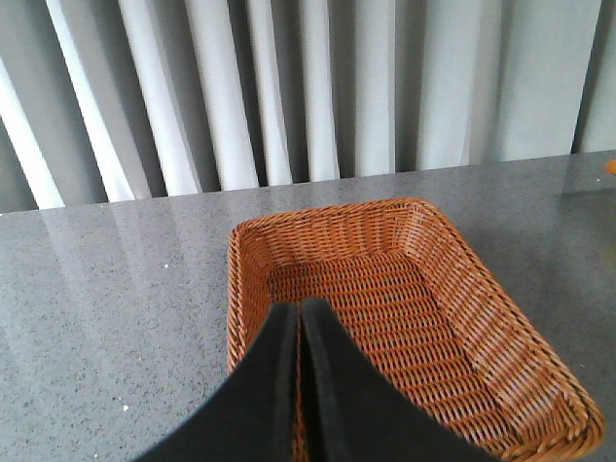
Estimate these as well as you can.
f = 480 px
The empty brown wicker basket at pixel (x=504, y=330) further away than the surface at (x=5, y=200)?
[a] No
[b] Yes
[a] No
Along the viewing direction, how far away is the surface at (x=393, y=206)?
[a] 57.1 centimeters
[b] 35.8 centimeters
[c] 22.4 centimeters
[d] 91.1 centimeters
[a] 57.1 centimeters
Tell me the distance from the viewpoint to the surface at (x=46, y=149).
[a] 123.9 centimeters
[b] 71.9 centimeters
[b] 71.9 centimeters
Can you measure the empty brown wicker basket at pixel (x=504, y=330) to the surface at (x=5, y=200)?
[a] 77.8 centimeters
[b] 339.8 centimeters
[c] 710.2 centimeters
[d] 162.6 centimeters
[a] 77.8 centimeters
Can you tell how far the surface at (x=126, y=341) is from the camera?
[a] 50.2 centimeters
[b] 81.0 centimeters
[a] 50.2 centimeters
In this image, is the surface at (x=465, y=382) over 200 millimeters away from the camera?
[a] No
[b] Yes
[b] Yes
